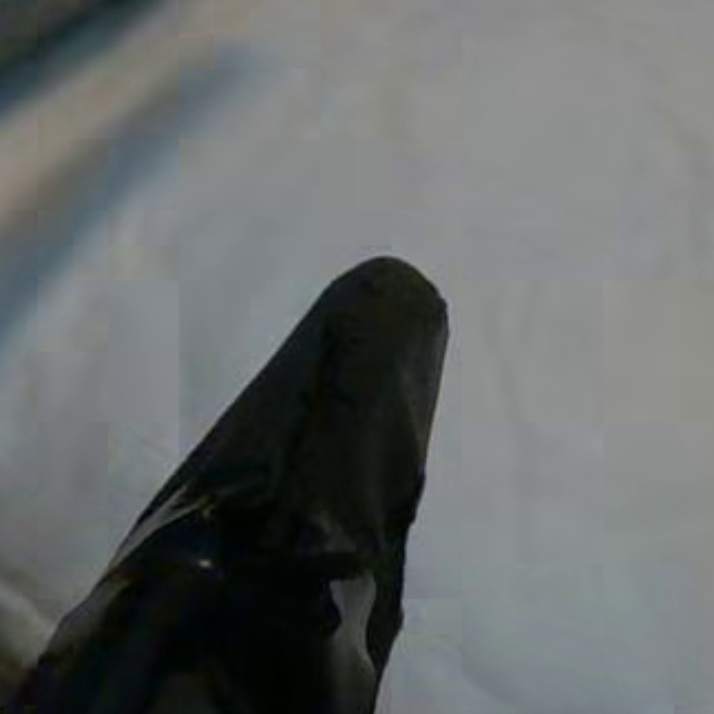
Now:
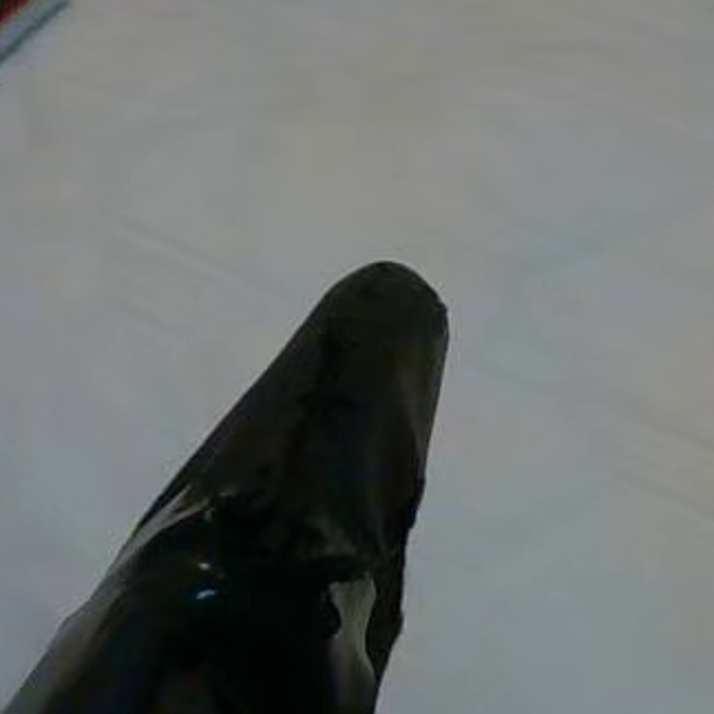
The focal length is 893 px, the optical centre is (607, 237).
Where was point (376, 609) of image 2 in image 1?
on the gripper
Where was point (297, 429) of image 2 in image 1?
on the gripper
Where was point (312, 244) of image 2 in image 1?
out of view
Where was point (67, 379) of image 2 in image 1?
out of view
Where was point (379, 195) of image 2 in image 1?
out of view
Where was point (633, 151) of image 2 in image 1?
out of view
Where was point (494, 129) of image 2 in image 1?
out of view
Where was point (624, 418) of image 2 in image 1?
out of view
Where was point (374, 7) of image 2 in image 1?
out of view
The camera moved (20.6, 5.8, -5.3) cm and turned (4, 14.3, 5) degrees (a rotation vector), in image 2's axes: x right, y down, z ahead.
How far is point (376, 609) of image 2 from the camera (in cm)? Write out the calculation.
Same point in image 1: it moves with the camera, so can't triangulate
Depth by eye: about 7.2 cm
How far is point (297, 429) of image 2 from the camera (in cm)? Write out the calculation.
Same point in image 1: it moves with the camera, so can't triangulate
Depth by eye: about 6.9 cm
